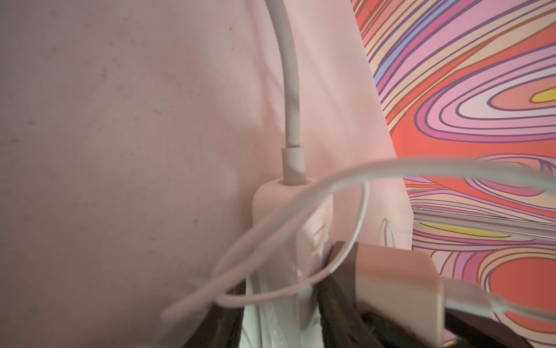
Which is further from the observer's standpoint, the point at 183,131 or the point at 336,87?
the point at 336,87

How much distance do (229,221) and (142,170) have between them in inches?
1.66

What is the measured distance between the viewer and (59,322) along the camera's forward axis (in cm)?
5.2

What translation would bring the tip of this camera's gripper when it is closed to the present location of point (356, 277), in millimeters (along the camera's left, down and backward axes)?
(-38, -2, 0)

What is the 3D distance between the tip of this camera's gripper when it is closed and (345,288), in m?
0.03

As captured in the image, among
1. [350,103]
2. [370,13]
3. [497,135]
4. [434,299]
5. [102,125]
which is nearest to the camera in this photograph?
[102,125]

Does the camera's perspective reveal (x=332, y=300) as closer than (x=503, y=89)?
Yes

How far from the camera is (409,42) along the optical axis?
0.26m

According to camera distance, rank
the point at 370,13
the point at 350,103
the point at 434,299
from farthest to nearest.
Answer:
the point at 370,13, the point at 350,103, the point at 434,299

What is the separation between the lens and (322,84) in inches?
6.30

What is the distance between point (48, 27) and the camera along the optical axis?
0.163 feet

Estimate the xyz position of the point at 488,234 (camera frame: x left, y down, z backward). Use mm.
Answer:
(-621, 175, -574)

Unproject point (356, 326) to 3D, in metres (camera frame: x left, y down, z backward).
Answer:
(-0.025, 0.047, -0.063)

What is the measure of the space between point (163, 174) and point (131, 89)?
0.03 m

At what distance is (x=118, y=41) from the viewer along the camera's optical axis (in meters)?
0.06

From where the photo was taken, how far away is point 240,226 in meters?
0.10

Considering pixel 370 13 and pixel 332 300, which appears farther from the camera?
pixel 370 13

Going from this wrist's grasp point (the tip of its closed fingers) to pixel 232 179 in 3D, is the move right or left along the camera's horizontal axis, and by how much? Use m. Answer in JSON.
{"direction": "left", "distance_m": 0.023}

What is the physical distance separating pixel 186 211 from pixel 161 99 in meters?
0.04

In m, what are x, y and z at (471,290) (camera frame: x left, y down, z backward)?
(-0.094, 0.054, -0.094)

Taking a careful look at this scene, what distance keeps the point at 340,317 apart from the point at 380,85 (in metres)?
0.35

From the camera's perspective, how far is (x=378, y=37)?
10.42 inches

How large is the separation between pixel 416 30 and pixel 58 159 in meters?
0.34

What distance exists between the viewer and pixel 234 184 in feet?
0.31

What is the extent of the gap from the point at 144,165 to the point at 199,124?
0.083 feet

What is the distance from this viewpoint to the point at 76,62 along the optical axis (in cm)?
5.3

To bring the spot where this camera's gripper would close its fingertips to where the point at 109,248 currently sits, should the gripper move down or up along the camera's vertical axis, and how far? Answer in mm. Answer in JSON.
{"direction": "up", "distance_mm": 28}
